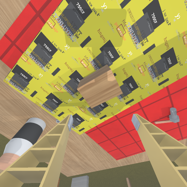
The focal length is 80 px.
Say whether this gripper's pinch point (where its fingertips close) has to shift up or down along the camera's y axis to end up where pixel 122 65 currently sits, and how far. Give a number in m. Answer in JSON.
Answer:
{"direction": "up", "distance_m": 0.071}

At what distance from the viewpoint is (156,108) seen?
183 mm

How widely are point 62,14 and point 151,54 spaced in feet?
0.390

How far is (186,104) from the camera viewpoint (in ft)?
0.585

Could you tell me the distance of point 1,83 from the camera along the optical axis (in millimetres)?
156

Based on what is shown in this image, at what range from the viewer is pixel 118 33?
10.0 cm

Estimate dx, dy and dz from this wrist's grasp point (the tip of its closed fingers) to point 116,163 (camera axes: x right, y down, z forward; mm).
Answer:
(72, 230, 202)

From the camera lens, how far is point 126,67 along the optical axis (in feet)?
0.392

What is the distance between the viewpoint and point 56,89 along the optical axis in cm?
13.7

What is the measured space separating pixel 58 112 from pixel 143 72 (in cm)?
16.0

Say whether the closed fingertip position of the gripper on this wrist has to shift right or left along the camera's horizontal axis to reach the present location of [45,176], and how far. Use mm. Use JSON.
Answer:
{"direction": "left", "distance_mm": 41}

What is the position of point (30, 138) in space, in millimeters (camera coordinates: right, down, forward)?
(-123, 88, 162)

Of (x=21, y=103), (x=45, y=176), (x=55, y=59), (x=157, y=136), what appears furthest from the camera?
(x=21, y=103)

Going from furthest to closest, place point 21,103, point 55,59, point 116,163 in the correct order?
point 116,163
point 21,103
point 55,59

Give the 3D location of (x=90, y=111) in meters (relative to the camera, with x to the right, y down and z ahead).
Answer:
(-0.005, 0.035, 0.159)

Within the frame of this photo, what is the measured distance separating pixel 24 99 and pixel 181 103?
32.9 cm

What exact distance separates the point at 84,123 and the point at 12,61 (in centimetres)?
16.6

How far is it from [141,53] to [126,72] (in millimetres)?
29

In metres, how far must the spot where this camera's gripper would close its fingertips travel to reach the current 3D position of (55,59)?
0.101

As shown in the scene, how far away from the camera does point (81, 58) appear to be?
0.114 metres

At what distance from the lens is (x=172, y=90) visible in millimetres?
162

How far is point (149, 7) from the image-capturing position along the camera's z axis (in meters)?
0.090

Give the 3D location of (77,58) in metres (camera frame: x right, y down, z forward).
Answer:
(-0.022, -0.048, 0.114)

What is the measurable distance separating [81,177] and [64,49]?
2810 millimetres

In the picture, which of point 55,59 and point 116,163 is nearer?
point 55,59

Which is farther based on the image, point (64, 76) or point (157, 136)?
point (64, 76)
